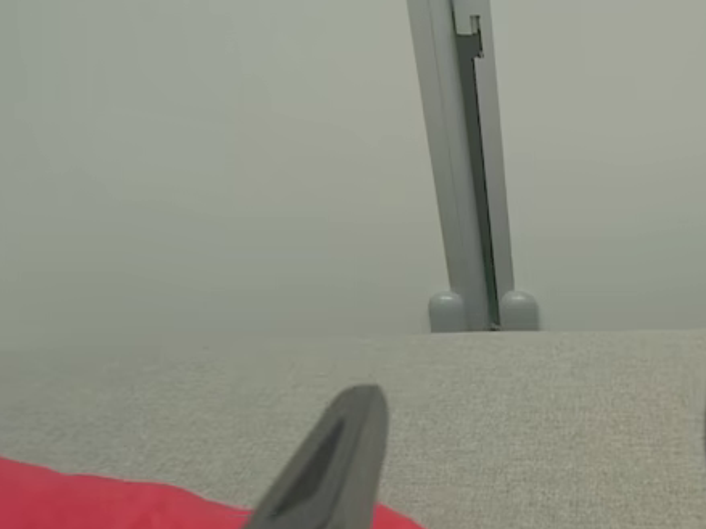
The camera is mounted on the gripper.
distance from the surface at (298,110) to the surface at (311,61)? Tell me briefly. roughly 4.8 centimetres
distance from the surface at (513,277) to the surface at (455,258)? Tell me briefly. roughly 6.2 centimetres
distance from the surface at (518,61) to the surface at (451,282)? Tell me briefly. roughly 23.2 centimetres
